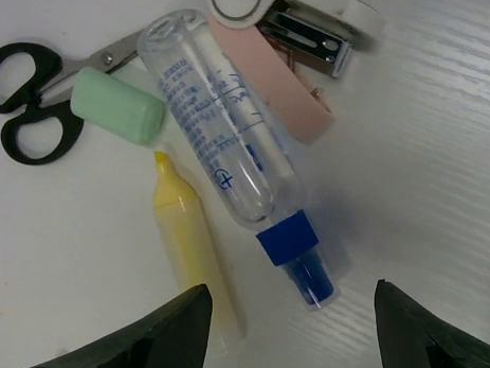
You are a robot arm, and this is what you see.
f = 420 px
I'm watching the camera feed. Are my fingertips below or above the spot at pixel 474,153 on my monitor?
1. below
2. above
1
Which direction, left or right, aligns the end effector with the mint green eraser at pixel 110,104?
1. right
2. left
2
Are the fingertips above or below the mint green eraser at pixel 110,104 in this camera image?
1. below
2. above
1
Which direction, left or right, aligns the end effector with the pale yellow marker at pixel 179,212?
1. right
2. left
2
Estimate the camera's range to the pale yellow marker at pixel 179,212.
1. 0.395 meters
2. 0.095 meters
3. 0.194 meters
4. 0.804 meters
3
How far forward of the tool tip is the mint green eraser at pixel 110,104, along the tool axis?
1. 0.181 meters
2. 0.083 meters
2
